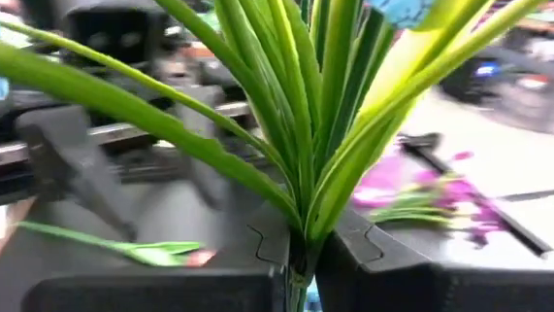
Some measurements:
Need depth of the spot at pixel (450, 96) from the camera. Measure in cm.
Around 337.8 centimeters
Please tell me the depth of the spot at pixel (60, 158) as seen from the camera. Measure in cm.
Around 16.1 centimeters
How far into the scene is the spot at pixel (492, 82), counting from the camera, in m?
Around 3.142 meters
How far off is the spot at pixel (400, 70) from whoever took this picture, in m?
Around 0.071 meters
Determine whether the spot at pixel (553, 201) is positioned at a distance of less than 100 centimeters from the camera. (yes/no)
No
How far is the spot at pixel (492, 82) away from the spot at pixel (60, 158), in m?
Around 3.832 meters
